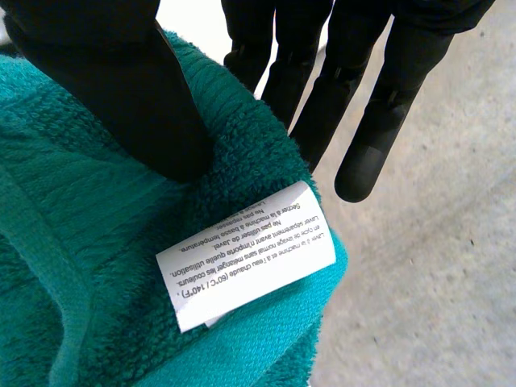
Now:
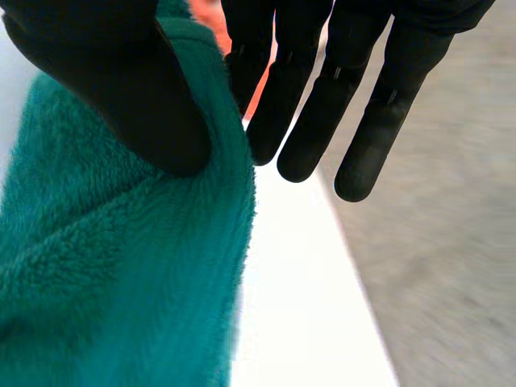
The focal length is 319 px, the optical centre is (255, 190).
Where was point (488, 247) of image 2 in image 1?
[364, 284]
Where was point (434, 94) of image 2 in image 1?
[318, 168]
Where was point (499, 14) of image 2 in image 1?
[351, 110]
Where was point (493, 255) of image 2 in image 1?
[368, 290]
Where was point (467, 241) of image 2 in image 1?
[351, 281]
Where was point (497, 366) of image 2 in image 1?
[378, 372]
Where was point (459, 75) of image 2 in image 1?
[333, 154]
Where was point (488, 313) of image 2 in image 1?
[370, 333]
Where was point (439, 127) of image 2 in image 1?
[324, 194]
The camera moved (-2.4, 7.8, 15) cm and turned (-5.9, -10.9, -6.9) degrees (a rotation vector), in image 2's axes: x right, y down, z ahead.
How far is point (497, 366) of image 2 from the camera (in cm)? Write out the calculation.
Same point in image 1: (378, 372)
Lens distortion: small
With the camera's turn undone = (378, 372) rotated by (5.9, 10.9, 6.9) degrees = (422, 362)
Shift in x = 422 - 497 = -75 px
Pixels from centre = 422 - 255 = 167 px
Depth = (focal length × move right - pixels from centre × move ahead) / shift = (319 × (-2.4) - 167 × 15) / (-75) = (-765.6 - 2505) / (-75) = -3270.6 / (-75) = 43.6 cm
